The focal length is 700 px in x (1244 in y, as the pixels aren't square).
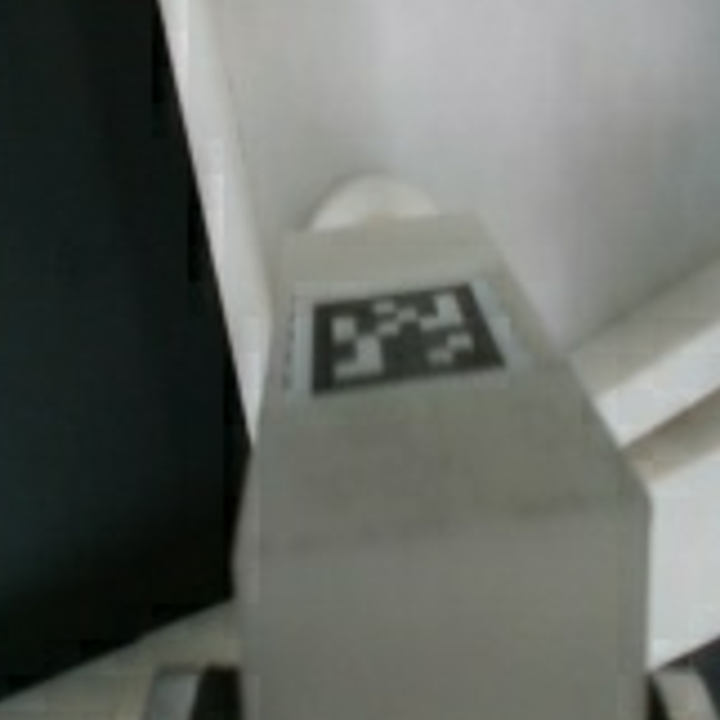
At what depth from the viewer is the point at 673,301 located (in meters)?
0.151

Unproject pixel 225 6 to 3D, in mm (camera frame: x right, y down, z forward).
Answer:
(-27, -41, 145)

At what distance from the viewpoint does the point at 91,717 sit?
0.134 metres

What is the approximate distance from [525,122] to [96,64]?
0.090 metres

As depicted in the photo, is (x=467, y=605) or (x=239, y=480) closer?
(x=467, y=605)

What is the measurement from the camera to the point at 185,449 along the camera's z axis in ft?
0.497

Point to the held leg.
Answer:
(427, 525)

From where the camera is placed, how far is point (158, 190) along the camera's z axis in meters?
0.147

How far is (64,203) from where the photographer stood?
146 millimetres

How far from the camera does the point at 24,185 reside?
14.5 centimetres

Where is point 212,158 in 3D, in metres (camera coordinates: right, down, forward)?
(-0.026, -0.020, 0.125)

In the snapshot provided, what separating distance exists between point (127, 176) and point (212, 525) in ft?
0.147

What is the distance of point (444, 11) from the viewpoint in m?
0.149

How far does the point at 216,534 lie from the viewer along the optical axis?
153mm

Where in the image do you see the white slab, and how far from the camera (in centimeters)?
(494, 55), 15.0 centimeters

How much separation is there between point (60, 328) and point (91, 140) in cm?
2.3

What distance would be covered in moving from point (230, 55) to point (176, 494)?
53mm

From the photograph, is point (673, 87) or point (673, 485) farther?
point (673, 87)

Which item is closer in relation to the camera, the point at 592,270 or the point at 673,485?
the point at 673,485
